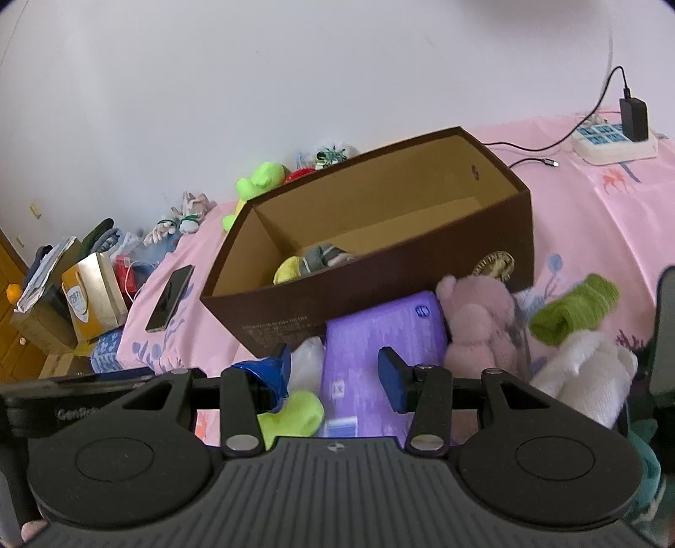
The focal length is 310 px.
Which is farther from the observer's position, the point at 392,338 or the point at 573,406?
the point at 392,338

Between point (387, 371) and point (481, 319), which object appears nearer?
point (387, 371)

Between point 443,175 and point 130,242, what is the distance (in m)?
0.832

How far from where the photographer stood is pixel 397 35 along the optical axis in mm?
455

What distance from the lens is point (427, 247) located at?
22.6 centimetres

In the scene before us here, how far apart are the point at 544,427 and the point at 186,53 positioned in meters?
0.810

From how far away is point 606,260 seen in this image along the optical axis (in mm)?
240

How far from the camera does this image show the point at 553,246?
28.8 centimetres

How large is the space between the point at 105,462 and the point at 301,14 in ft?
2.226

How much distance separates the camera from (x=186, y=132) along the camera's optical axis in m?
0.669

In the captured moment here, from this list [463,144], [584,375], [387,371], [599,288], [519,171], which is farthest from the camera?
[519,171]

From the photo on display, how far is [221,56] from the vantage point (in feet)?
1.716

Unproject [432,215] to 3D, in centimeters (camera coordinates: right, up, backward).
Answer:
(12.9, 8.3, -41.7)

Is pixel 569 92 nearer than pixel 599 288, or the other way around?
pixel 599 288

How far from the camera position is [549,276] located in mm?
266

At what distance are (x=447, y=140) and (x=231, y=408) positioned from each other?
1.305 feet

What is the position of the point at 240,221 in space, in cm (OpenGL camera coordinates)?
(-13.1, 7.2, -40.1)

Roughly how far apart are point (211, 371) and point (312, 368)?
0.697 feet

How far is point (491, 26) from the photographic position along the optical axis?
396 millimetres

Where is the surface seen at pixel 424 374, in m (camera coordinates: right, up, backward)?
(0.026, -0.030, -0.091)

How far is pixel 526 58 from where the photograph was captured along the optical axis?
420 mm

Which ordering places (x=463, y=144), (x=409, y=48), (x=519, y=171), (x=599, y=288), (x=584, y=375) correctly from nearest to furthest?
(x=584, y=375), (x=599, y=288), (x=463, y=144), (x=519, y=171), (x=409, y=48)

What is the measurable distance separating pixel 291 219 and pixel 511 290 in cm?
31.2
